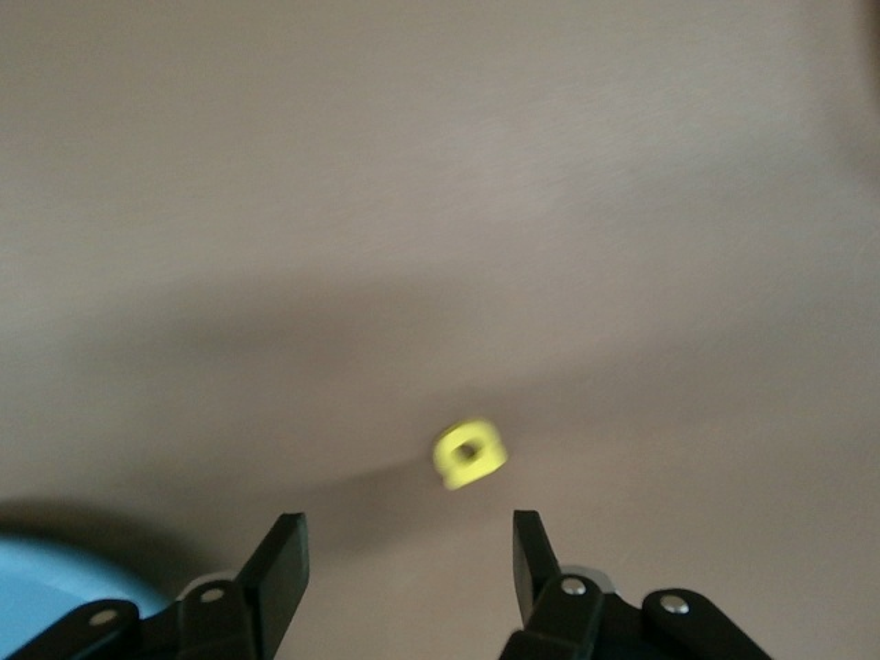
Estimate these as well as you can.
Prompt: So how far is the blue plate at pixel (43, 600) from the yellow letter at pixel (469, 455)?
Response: Around 191 millimetres.

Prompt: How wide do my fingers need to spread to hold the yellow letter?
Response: The yellow letter: about 32 millimetres.

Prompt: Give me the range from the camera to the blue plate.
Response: Roughly 225 millimetres.

